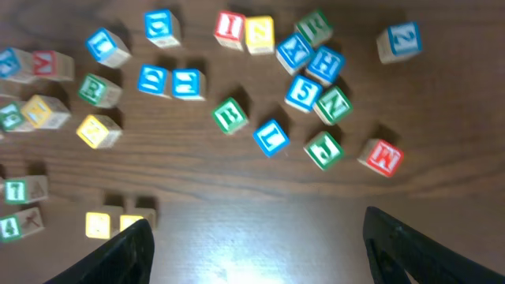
### If this photo were rotated 90 degrees counterclockwise, would the blue block at (271,137) be above or below the yellow block at (97,219)?
Above.

### After a horizontal flip of the picture, would the yellow block at (97,219) sit further to the left or right than the blue block at (271,137)?
Right.

### If the picture loses rows of pixels from its top, does the blue block at (271,137) outlast the yellow block at (97,219)?
No.

